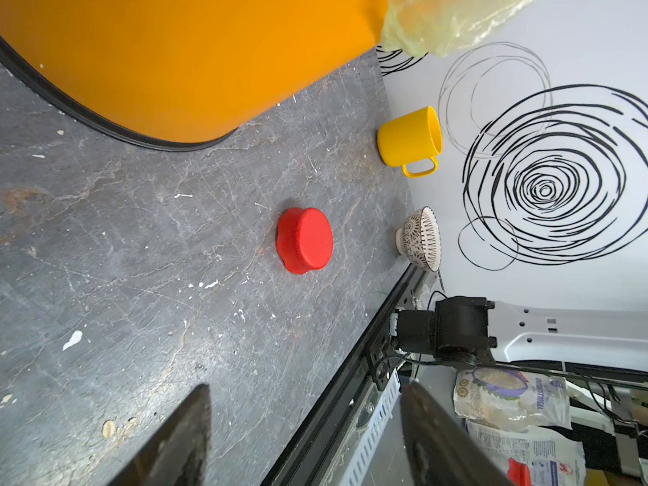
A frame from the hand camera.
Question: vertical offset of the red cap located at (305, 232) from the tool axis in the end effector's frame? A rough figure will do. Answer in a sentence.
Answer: It's 6 centimeters down.

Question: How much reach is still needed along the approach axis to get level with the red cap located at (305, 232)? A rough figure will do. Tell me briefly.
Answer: Still 22 centimeters.

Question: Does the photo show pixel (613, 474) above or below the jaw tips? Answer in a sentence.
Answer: In the photo, pixel (613, 474) is below the jaw tips.

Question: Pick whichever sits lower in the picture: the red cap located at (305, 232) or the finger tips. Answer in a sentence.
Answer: In the picture, the finger tips appear lower than the red cap located at (305, 232).

